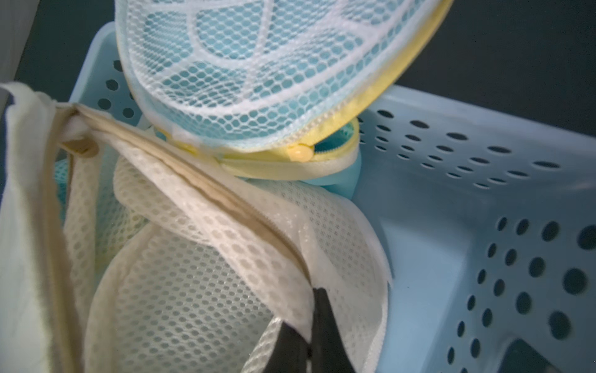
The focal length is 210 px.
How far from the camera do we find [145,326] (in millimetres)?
96

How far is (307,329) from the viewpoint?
6.8 cm

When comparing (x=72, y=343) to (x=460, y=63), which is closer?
(x=72, y=343)

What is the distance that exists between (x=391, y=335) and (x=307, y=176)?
4.96 inches

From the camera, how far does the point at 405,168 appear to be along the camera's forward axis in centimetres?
15.3

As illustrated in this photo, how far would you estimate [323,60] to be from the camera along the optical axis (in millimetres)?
83

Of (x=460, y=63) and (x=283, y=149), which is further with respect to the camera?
(x=460, y=63)

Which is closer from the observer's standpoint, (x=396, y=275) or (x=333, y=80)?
(x=333, y=80)

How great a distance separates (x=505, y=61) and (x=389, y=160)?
3.90 inches

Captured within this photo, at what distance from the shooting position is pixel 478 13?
153 mm

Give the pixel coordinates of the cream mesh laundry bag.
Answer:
(180, 291)

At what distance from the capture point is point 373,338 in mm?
130

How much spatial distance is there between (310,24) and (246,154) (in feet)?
0.193

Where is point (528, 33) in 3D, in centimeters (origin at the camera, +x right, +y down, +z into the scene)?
(15.2, -9.4, 14.2)

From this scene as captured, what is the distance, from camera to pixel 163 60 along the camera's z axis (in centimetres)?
10.5

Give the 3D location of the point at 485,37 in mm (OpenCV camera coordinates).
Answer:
(129, -96, 149)

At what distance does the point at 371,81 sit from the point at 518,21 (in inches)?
6.12

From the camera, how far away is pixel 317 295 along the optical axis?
3.42 inches
